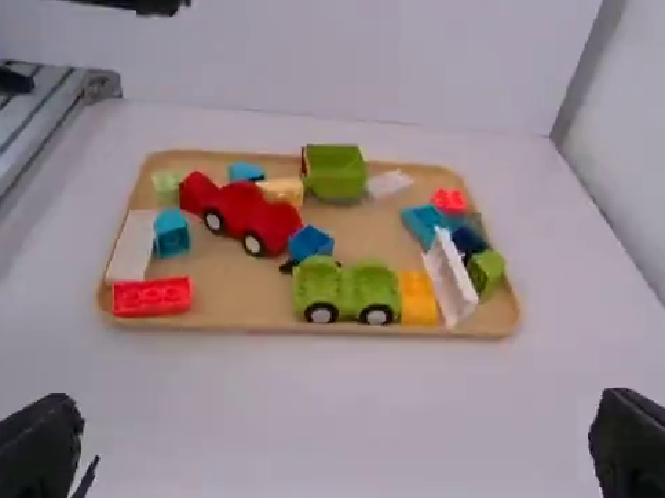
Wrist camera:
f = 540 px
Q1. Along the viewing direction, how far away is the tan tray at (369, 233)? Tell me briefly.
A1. The tan tray at (369, 233) lies at roughly 57.6 cm from the camera.

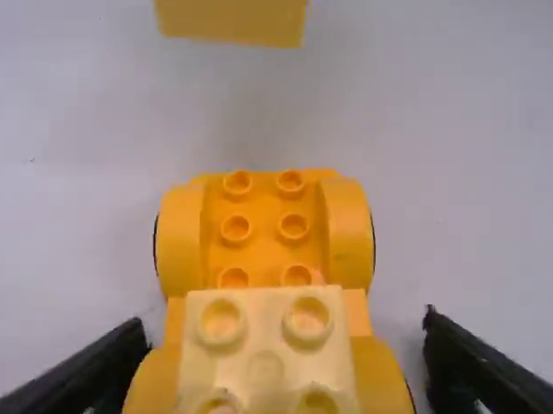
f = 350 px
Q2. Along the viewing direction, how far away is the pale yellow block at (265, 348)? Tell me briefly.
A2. The pale yellow block at (265, 348) lies at roughly 6.4 cm from the camera.

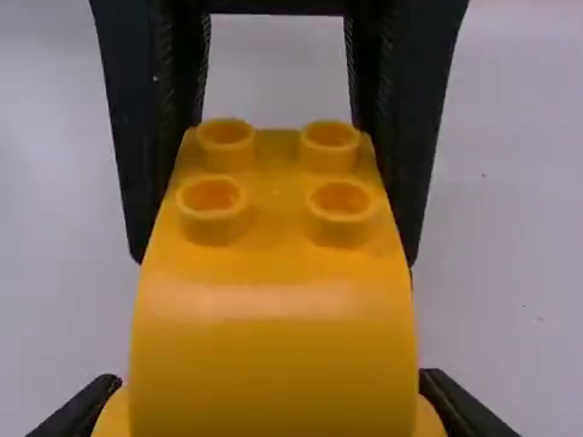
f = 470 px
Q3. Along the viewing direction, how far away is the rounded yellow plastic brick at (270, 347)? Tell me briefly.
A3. The rounded yellow plastic brick at (270, 347) lies at roughly 5.3 cm from the camera.

